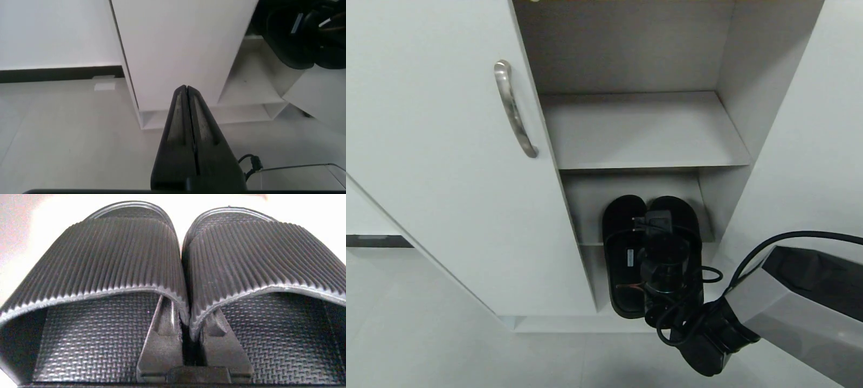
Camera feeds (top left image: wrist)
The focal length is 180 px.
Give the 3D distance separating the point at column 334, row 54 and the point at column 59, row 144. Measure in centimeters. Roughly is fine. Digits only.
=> 68
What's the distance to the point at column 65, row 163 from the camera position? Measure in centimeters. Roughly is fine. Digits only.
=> 46
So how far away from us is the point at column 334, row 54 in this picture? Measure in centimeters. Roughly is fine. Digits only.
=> 33
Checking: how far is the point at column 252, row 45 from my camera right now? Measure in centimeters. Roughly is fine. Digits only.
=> 56
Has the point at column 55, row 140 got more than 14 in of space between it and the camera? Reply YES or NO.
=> YES
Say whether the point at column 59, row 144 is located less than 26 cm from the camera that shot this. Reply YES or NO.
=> NO
